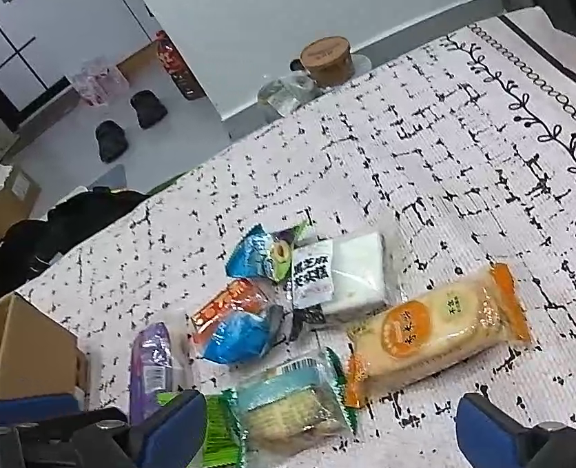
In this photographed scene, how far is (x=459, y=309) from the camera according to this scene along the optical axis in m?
0.243

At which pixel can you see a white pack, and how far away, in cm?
(349, 272), 30.9 cm

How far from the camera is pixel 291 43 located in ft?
4.503

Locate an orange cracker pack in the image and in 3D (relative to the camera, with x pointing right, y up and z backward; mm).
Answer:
[435, 333], at (73, -49, -246)

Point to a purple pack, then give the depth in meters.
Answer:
[153, 366], 0.333 meters

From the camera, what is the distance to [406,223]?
0.326 meters

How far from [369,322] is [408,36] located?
129.4 cm

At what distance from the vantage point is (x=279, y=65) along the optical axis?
1.412 m

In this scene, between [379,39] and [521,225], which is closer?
[521,225]

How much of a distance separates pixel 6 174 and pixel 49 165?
359mm

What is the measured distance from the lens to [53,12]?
2203mm

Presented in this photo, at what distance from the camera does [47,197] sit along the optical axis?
6.493 feet

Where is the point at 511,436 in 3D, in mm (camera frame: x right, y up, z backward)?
(45, -41, -92)

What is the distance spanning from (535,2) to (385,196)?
0.269 m

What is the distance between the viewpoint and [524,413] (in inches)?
8.41

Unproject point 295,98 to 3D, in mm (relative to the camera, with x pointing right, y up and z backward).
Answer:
(17, 343, -1276)

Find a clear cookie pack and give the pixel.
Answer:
[291, 406]

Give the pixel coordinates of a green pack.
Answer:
(218,433)

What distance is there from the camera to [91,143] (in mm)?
2102

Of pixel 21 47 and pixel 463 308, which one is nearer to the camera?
pixel 463 308

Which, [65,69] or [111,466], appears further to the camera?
[65,69]

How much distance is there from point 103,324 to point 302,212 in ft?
0.701
